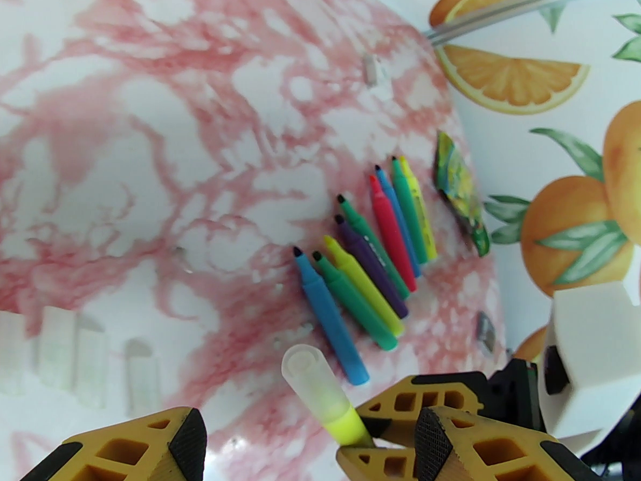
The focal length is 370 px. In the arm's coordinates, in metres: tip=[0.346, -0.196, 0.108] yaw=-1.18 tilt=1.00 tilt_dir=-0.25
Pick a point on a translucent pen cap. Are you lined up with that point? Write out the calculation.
Translucent pen cap: at (308, 372)
Going straight down, the gripper lands at: (147, 378)
Gap right in the image ≈ 0.023 m
Gap up in the image ≈ 0.010 m
Image right, in the arm's axes = (cos(yaw), sin(yaw)) = (cos(-1.18), sin(-1.18)) = (0.381, -0.925)
Image up, in the arm's axes = (-sin(yaw), cos(yaw)) = (0.925, 0.381)
Move = gap right × image right + gap up × image up = 0.023 × (0.381, -0.925) + 0.010 × (0.925, 0.381) = (0.018, -0.017) m
Goal = tip + move = (0.346, -0.196) + (0.018, -0.017) = (0.364, -0.213) m
Length of the move = √(0.018² + (-0.017)²) = 0.025 m
Lined up (within 0.02 m)? 0.025 ≥ 0.02, so no
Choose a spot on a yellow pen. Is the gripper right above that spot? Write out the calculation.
Yellow pen: at (346, 263)
Going straight down, the gripper lands at: (147, 378)
Gap right in the image ≈ 0.145 m
Gap up in the image ≈ 0.081 m
Image right, in the arm's axes = (cos(yaw), sin(yaw)) = (cos(-1.18), sin(-1.18)) = (0.381, -0.925)
Image up, in the arm's axes = (-sin(yaw), cos(yaw)) = (0.925, 0.381)
Move = gap right × image right + gap up × image up = 0.145 × (0.381, -0.925) + 0.081 × (0.925, 0.381) = (0.130, -0.103) m
Goal = tip + move = (0.346, -0.196) + (0.130, -0.103) = (0.476, -0.299) m
Length of the move = √(0.130² + (-0.103)²) = 0.166 m
Lined up (within 0.02 m)? 0.166 ≥ 0.02, so no
